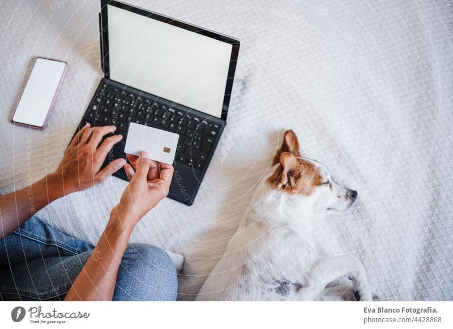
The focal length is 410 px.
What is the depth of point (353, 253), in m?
0.77
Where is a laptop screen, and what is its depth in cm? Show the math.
Location: (168, 61)
Opposite edges: (108, 31), (225, 88)
Span in the image = √((225 − 108)² + (88 − 31)²) = 130 px
Physical span ≈ 24.3 cm
Depth = focal length × physical span ÷ span in the image = 410 × 24.3 ÷ 130 = 76.6 cm
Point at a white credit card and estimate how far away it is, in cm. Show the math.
Location: (152, 142)
Opposite edges: (127, 135), (175, 150)
Span in the image = √((175 − 127)² + (150 − 135)²) = 50 px
Physical span ≈ 9.4 cm
Depth = focal length × physical span ÷ span in the image = 410 × 9.4 ÷ 50 = 77.1 cm
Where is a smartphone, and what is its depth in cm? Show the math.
Location: (39, 92)
Opposite edges: (25, 125), (54, 60)
Span in the image = √((54 − 25)² + (125 − 60)²) = 71 px
Physical span ≈ 14.6 cm
Depth = focal length × physical span ÷ span in the image = 410 × 14.6 ÷ 71 = 84.3 cm
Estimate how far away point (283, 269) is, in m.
0.73
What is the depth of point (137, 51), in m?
0.77
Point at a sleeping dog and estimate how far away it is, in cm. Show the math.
Location: (288, 240)
Opposite edges: (266, 299), (313, 160)
Span in the image = √((313 − 266)² + (299 − 160)²) = 147 px
Physical span ≈ 26.8 cm
Depth = focal length × physical span ÷ span in the image = 410 × 26.8 ÷ 147 = 74.7 cm
